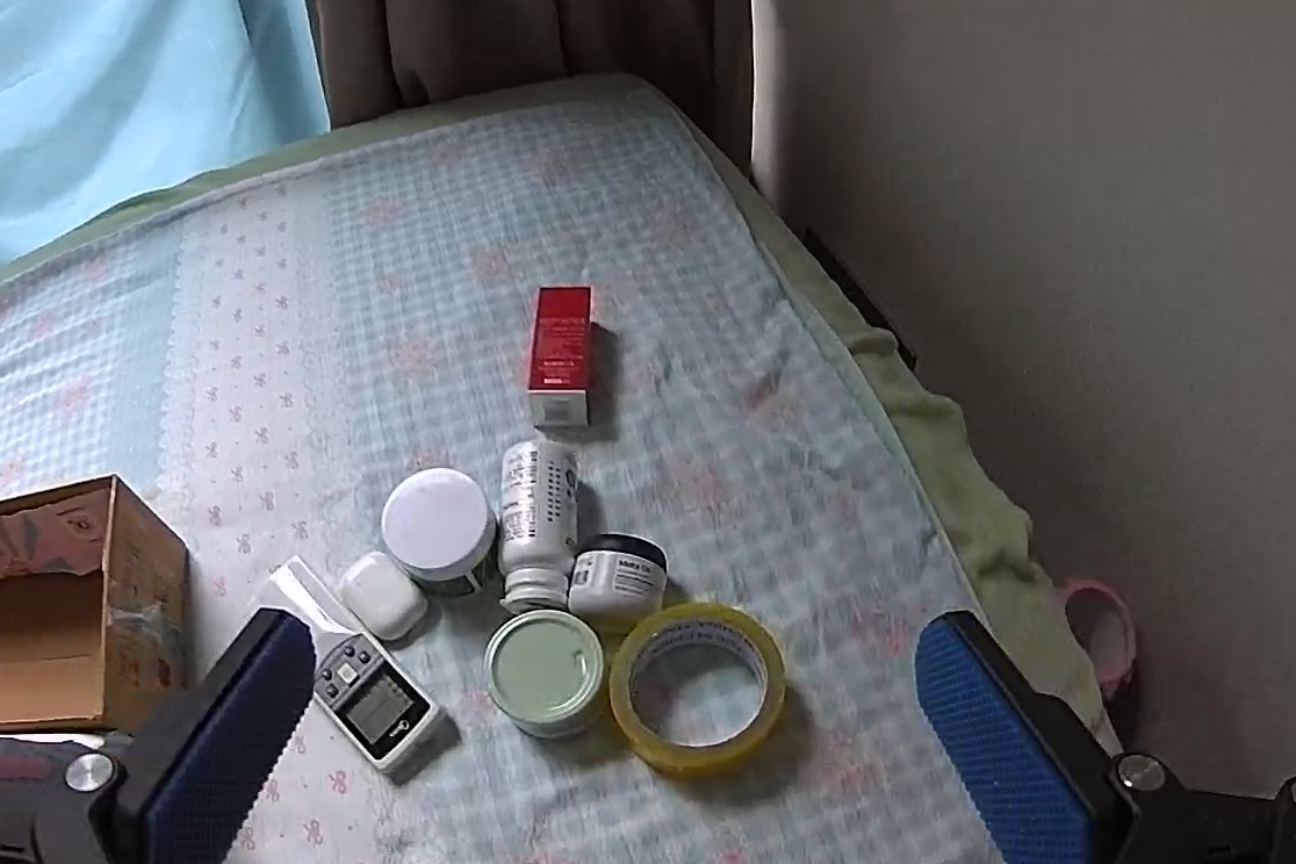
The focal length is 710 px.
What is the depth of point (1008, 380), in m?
0.616
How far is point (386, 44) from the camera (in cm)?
78.8
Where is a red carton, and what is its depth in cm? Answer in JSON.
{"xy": [562, 354], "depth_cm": 51.6}
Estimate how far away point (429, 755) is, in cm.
38.7
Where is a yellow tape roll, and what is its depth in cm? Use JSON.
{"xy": [699, 685], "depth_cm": 40.6}
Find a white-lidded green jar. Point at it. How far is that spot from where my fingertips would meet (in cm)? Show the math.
Where the fingertips would meet: at (617, 612), depth ≈ 12.9 cm
White-lidded green jar: at (440, 528), depth ≈ 42.3 cm
Ahead = object depth - fingertip depth = 42.3 - 12.9 = 29.4 cm
Right of the fingertips ≈ -10.5 cm
Down from the fingertips ≈ 3.2 cm
Straight-line distance = √(ahead² + right² + down²) = √(29.4² + (-10.5)² + 3.2²) = 31.4 cm
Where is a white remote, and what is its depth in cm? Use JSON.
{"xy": [368, 691], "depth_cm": 39.7}
